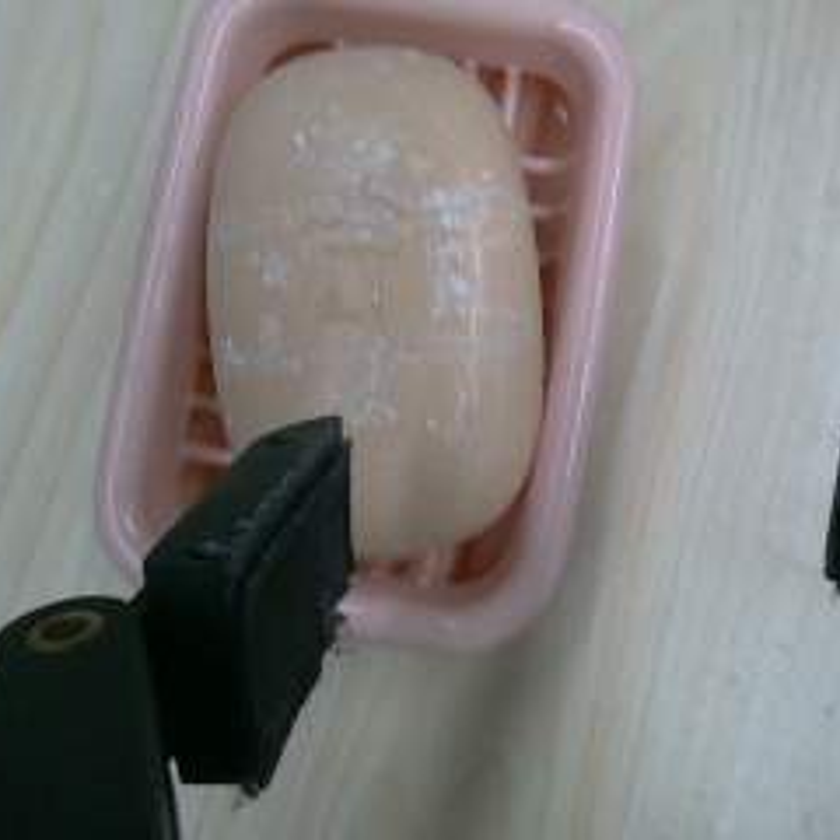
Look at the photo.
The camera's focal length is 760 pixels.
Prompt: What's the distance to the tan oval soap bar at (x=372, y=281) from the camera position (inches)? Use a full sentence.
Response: The distance between the lens and the tan oval soap bar at (x=372, y=281) is 4.9 inches.

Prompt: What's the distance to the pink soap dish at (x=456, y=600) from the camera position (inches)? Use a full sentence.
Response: The distance between the lens and the pink soap dish at (x=456, y=600) is 5.3 inches.

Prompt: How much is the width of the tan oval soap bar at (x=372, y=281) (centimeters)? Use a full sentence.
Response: The tan oval soap bar at (x=372, y=281) has a width of 5.5 centimeters.

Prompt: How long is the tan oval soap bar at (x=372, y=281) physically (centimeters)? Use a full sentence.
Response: At its longest, the tan oval soap bar at (x=372, y=281) measures roughly 8.8 centimeters.

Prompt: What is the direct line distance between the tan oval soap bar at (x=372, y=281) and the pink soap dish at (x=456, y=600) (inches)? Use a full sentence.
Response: The tan oval soap bar at (x=372, y=281) and the pink soap dish at (x=456, y=600) sit about 2.2 inches from each other.

